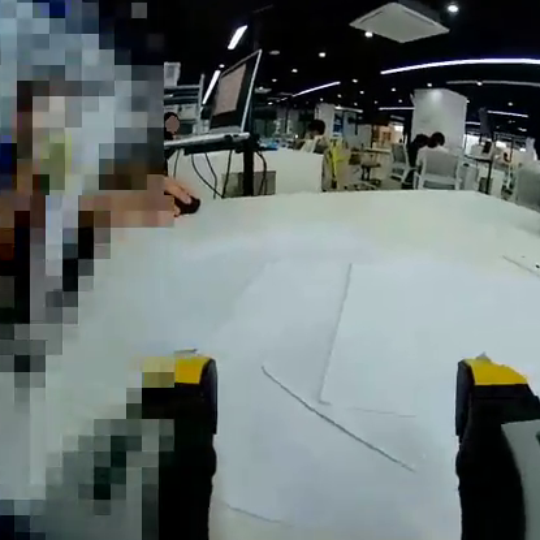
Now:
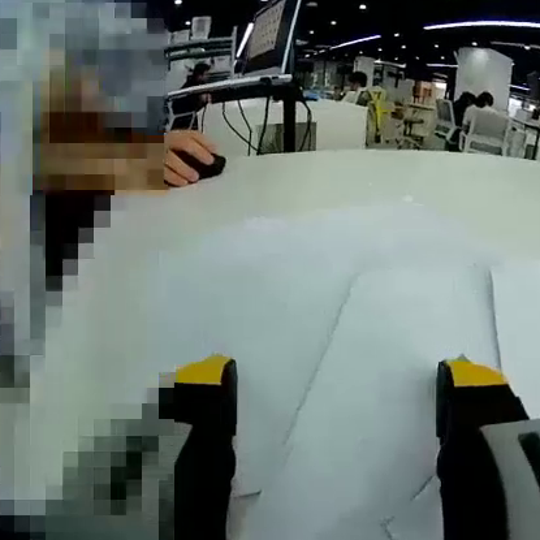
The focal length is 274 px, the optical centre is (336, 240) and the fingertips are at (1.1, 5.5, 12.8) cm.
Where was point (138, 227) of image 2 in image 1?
[136, 252]
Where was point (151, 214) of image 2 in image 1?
[148, 240]
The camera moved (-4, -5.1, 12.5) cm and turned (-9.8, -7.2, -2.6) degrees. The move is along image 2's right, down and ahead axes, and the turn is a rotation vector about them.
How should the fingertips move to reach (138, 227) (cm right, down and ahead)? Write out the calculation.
Match in image 1: (136, 252)
Lens distortion: too large to triangulate
Depth ≈ 23.1 cm
Right of the camera ≈ -20.6 cm
Down from the camera ≈ -1.4 cm
Offset = (right, down, depth) − fingertips = (-20.6, -1.4, 23.1) − (1.1, 5.5, 12.8) = (-21.7, -6.9, 10.3) cm
Would the fingertips close on that exact spot? no
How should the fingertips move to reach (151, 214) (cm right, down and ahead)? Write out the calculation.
Match in image 1: (148, 240)
Lens distortion: too large to triangulate
Depth ≈ 25.5 cm
Right of the camera ≈ -20.7 cm
Down from the camera ≈ -2.9 cm
Offset = (right, down, depth) − fingertips = (-20.7, -2.9, 25.5) − (1.1, 5.5, 12.8) = (-21.8, -8.4, 12.7) cm
Would the fingertips close on that exact spot? no
